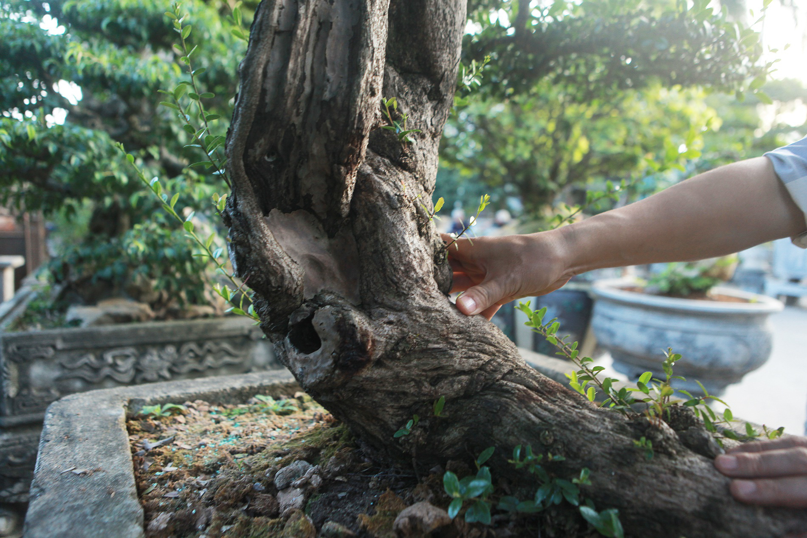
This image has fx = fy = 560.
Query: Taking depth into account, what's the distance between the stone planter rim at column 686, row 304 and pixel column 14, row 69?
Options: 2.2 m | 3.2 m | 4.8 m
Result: 2.2 m
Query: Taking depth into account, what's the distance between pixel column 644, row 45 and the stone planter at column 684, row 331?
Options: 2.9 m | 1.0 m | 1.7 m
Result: 1.0 m
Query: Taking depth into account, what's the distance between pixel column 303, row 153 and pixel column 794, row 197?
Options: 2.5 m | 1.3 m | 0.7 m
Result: 0.7 m
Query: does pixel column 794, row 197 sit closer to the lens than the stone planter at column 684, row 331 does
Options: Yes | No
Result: Yes
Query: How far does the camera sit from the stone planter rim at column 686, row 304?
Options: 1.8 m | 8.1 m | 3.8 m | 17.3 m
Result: 1.8 m
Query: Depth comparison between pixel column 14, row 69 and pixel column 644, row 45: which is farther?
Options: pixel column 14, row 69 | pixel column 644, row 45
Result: pixel column 14, row 69
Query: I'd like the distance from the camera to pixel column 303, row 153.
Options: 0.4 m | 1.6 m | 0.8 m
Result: 0.8 m
